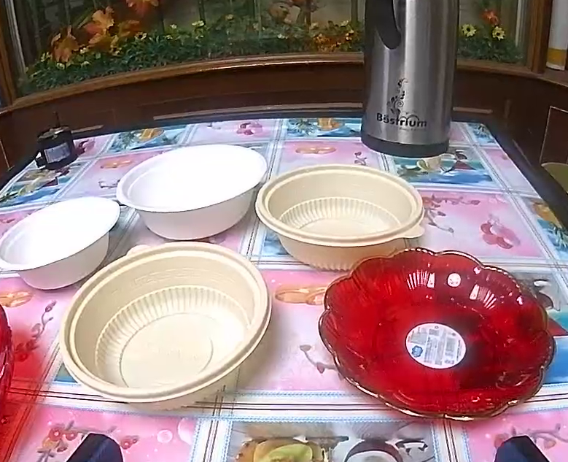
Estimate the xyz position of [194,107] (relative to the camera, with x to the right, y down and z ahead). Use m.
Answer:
(-0.287, -0.403, 1.397)

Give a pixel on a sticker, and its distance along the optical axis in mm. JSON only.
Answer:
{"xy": [435, 333], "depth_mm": 308}

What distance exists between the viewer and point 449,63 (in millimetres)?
529

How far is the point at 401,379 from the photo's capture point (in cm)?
27.3

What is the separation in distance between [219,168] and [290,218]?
11.4cm

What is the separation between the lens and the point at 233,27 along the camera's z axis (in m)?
1.34

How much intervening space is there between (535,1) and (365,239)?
4.353 ft

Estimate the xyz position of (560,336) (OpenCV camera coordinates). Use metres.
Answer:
(0.214, 0.075, 0.294)

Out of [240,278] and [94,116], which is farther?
[94,116]

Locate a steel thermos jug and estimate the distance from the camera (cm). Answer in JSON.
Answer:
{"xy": [406, 39], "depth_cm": 49.9}

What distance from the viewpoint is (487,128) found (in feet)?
2.21

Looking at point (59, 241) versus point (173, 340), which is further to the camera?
point (59, 241)

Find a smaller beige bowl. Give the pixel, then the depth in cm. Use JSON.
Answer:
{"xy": [337, 213], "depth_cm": 45.1}

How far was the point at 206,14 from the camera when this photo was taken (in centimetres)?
132.3

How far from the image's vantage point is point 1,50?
127.2cm

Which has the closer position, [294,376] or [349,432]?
[349,432]

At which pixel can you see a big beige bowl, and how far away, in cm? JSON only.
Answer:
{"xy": [167, 320], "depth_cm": 33.8}

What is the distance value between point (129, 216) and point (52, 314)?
0.537 feet

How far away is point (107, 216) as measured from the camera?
0.41 m

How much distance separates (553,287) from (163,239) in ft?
1.23

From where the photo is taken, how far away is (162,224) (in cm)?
40.6
